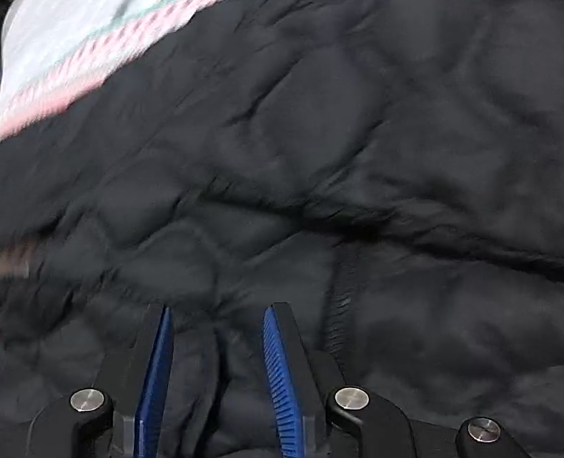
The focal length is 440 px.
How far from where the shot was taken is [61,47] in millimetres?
677

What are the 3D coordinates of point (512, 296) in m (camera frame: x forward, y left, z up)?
(0.166, -0.097, -0.029)

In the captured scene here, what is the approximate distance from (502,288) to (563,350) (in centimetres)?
3.9

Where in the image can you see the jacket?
(470, 145)

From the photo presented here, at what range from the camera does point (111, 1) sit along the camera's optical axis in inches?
25.15

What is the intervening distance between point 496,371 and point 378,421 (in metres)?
0.12

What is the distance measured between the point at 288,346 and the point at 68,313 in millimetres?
228

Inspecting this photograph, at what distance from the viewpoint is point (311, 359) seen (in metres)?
0.09

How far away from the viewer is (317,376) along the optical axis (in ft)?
0.28

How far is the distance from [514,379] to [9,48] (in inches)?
49.79

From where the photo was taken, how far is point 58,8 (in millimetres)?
840

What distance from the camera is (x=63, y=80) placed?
0.60m

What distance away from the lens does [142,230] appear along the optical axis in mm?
271

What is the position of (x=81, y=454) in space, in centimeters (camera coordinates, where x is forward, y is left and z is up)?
(6.0, 3.1, -3.8)

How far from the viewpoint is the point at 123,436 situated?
0.07 m
